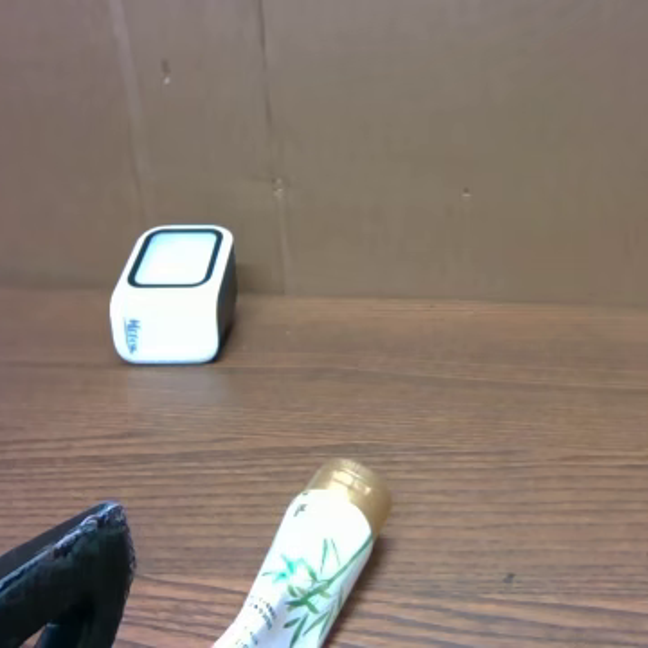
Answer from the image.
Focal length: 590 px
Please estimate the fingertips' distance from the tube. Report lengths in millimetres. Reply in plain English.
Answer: Something like 185 millimeters.
